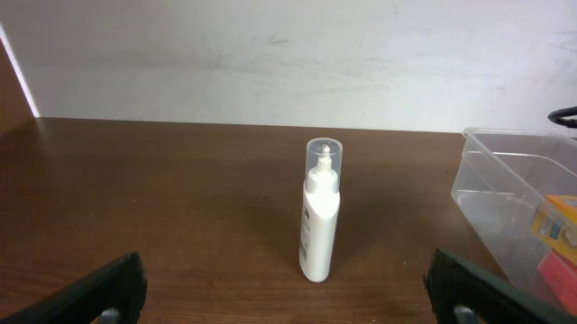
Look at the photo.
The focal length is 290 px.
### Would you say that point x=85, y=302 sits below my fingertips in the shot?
Yes.

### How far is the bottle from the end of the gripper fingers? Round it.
The bottle is 0.15 metres away.

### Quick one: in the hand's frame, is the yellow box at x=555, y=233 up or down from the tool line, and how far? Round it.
The gripper should go 0.09 metres down.

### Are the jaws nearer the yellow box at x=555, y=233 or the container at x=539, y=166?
closer: the yellow box

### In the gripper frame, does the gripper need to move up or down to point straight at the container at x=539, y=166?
It's down in the gripper's frame.

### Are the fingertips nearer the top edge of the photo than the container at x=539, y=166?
No.

